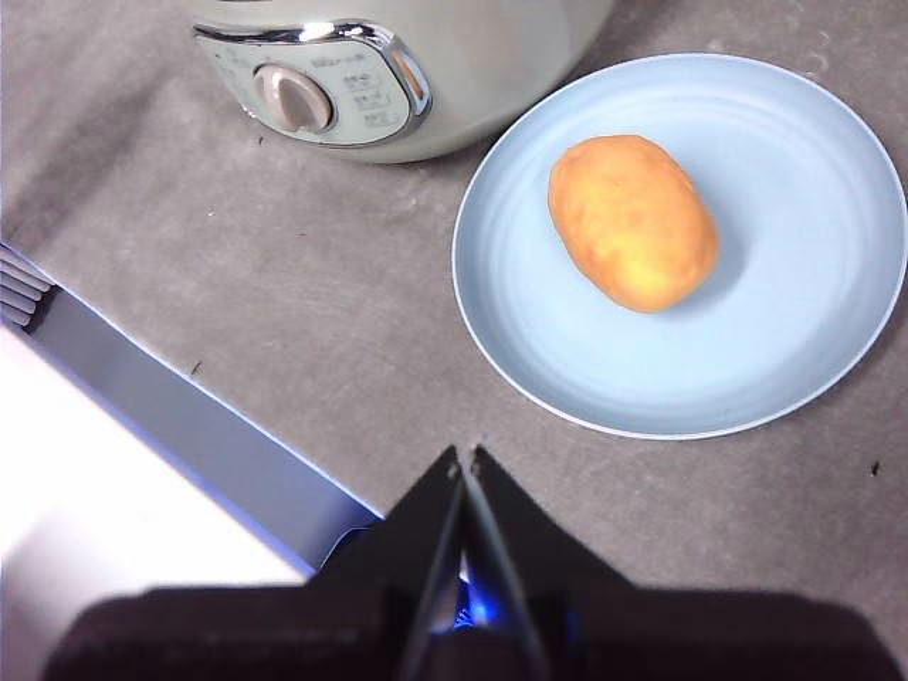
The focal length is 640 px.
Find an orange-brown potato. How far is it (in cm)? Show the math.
Pixel: (633, 220)
Endpoints: (586, 141), (678, 301)
Size in pixels = √((678 - 586)² + (301 - 141)²) = 185 px
True size ≈ 8.4 cm
Distance = focal length × true size / size in pixels = 640 × 8.4 / 185 = 29.1 cm
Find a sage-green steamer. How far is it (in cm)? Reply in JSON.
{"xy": [383, 71], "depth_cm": 29.3}
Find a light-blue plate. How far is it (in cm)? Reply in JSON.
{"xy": [795, 327], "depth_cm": 28.4}
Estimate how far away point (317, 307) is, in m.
0.37
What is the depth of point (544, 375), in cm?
30.5
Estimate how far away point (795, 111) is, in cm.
31.0
